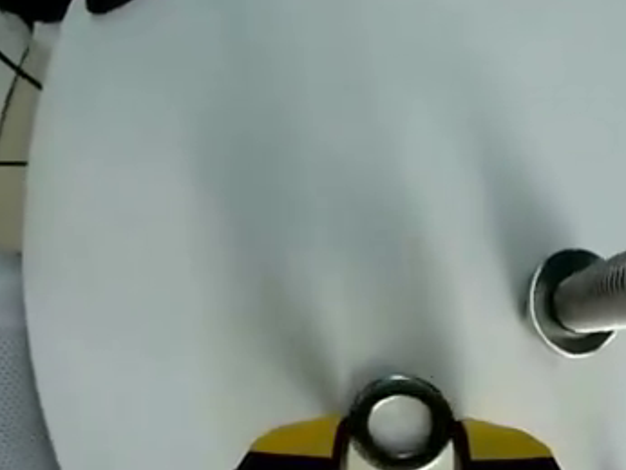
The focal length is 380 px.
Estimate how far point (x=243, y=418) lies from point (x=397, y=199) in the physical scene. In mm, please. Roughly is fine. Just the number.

101

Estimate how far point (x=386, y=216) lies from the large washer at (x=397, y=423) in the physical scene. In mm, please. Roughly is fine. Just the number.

75

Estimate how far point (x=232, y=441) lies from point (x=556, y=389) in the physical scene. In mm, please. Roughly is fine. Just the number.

122

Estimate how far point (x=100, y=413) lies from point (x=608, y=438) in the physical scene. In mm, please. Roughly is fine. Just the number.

217

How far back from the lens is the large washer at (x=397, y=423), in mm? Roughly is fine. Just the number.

119

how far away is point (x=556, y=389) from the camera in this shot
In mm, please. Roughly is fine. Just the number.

108

